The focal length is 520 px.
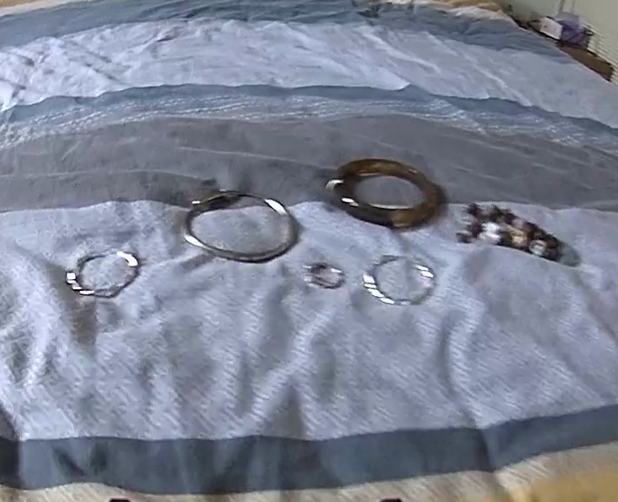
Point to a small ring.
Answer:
(321, 273)

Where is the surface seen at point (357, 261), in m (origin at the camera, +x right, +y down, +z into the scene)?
(0.029, 0.006, 0.307)

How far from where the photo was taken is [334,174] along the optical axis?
0.378 meters

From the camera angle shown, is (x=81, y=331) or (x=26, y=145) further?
(x=26, y=145)

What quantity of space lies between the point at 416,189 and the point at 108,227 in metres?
0.217

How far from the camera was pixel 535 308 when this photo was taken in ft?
0.943

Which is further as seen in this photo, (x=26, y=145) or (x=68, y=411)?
(x=26, y=145)

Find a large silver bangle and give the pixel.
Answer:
(239, 225)

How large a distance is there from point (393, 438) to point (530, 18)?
2.098 metres

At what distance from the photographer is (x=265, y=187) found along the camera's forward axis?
0.359 m

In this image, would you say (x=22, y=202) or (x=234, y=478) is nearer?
(x=234, y=478)

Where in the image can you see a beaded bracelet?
[511,233]

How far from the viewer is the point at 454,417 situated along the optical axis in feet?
0.739

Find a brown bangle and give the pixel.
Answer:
(386, 193)

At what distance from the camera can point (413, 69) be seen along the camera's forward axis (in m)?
0.644

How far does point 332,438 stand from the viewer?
0.208 meters

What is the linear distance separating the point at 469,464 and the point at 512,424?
35mm

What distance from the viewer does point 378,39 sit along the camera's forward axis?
0.766 metres

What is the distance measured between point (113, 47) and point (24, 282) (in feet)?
1.730

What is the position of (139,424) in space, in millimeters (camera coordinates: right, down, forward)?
(-71, 71, 198)

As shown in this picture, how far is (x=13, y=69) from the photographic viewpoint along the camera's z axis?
0.604m
